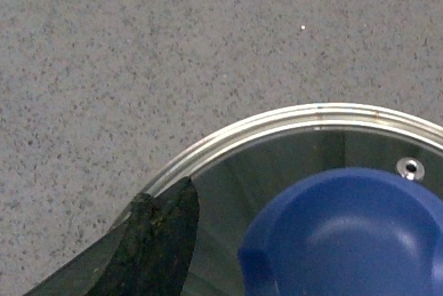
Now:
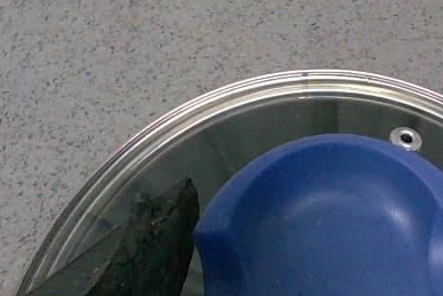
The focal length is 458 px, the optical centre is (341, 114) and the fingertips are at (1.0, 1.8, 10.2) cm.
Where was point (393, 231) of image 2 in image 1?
[401, 252]
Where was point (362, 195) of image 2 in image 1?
[374, 221]
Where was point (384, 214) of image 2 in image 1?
[393, 237]
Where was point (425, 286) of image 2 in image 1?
out of view
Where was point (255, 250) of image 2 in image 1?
[287, 267]
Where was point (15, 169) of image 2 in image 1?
[45, 187]
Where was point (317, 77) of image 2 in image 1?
[330, 110]
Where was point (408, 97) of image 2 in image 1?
[412, 129]
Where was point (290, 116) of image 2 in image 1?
[305, 145]
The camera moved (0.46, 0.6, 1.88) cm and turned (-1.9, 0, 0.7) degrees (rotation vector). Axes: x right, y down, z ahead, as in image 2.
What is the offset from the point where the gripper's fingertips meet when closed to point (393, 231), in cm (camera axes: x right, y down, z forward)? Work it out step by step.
Match in image 1: (401, 252)
Lens distortion: small
With the camera's turn undone = (401, 252) rotated by (1.9, 0, -0.7) degrees = (402, 235)
Parallax in x = 402 − 393 = 9 px, too small to triangulate
Estimated depth ≈ 8.8 cm
Right of the camera = (x − centre x) × depth ÷ focal length = (393 − 341) × 8.8 ÷ 458 = 1.0 cm
Down from the camera = (y − centre y) × depth ÷ focal length = (231 − 114) × 8.8 ÷ 458 = 2.2 cm
Offset = (right, down, depth) − fingertips = (1.0, 2.2, 8.8) − (1.0, 1.8, 10.2) = (0.0, 0.4, -1.4) cm
If I closed now, would that point be between the fingertips? yes
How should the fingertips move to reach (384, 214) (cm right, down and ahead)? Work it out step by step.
Match in image 1: (393, 237)
Lens distortion: small, but the parallax is too slight for a reliable depth
Estimated depth ≈ 9.0 cm
Right of the camera = (x − centre x) × depth ÷ focal length = (384 − 341) × 9.0 ÷ 458 = 0.8 cm
Down from the camera = (y − centre y) × depth ÷ focal length = (214 − 114) × 9.0 ÷ 458 = 2.0 cm
Offset = (right, down, depth) − fingertips = (0.8, 2.0, 9.0) − (1.0, 1.8, 10.2) = (-0.2, 0.2, -1.2) cm
If I closed now, would that point be between the fingertips? yes
